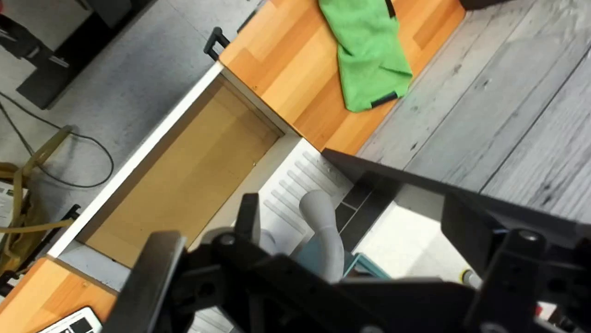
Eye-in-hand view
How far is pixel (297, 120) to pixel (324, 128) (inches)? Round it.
roughly 2 inches

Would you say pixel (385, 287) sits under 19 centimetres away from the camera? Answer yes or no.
yes

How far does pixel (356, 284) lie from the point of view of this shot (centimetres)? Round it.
roughly 9 centimetres

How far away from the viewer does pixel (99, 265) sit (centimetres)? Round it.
roughly 48 centimetres

